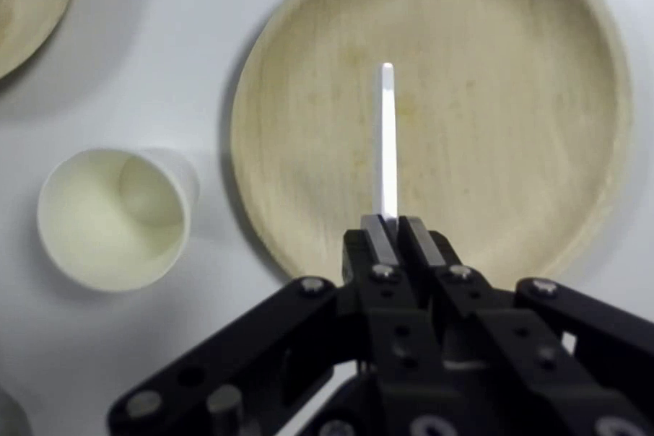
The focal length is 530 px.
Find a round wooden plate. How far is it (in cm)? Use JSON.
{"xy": [462, 75], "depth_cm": 33.4}
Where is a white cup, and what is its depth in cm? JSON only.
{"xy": [111, 219], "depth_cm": 34.7}
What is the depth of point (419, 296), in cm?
13.7
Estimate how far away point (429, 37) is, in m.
0.327
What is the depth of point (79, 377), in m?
0.383
